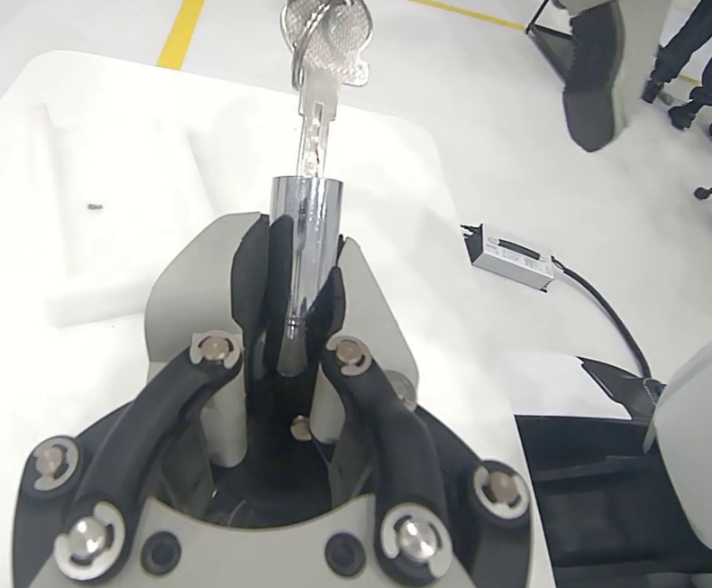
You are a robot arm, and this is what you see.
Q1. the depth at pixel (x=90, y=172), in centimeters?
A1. 40 centimetres, roughly.

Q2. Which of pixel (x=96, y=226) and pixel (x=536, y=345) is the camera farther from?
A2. That's pixel (x=536, y=345).

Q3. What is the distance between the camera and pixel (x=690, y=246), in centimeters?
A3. 205 centimetres or so.

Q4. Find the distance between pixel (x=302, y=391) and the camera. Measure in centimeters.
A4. Looks like 11 centimetres.

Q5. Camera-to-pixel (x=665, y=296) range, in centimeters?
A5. 179 centimetres, roughly.

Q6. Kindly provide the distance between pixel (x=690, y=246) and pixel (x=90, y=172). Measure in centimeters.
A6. About 235 centimetres apart.

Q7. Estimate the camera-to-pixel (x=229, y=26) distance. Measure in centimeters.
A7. It's about 187 centimetres away.

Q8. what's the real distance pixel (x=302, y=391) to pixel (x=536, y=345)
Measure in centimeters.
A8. I'd say 142 centimetres.

